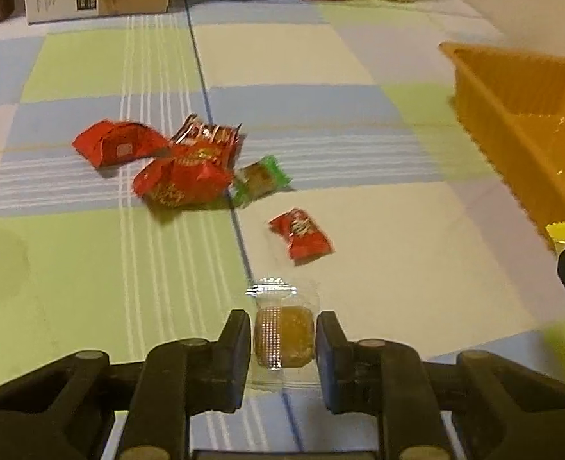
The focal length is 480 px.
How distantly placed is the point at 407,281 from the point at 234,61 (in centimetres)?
30.0

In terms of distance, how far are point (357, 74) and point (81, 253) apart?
336 millimetres

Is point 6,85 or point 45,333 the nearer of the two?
point 45,333

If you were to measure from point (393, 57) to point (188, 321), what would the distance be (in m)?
0.402

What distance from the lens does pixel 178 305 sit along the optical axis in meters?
0.276

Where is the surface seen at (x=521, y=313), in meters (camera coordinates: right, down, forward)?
(0.162, 0.058, 0.294)

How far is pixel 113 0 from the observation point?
1.678 ft

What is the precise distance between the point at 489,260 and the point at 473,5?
1.883 ft

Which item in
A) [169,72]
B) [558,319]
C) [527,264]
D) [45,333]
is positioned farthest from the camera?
[169,72]

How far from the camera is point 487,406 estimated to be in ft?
0.248

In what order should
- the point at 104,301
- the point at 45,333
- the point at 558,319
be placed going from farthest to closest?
the point at 558,319, the point at 104,301, the point at 45,333

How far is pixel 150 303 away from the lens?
0.274 m

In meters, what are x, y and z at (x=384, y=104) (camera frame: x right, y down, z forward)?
(0.098, -0.120, 0.448)

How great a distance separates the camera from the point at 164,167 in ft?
1.002

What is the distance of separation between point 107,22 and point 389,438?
576mm

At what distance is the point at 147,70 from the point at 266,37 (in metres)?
0.150

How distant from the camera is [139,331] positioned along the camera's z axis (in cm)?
26.0

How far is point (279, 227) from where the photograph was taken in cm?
31.5

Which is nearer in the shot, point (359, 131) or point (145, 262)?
point (145, 262)

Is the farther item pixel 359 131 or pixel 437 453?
pixel 359 131

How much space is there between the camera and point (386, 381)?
8.8 centimetres

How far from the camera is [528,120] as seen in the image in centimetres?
46.5

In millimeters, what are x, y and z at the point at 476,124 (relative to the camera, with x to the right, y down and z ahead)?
(176, -95, 404)
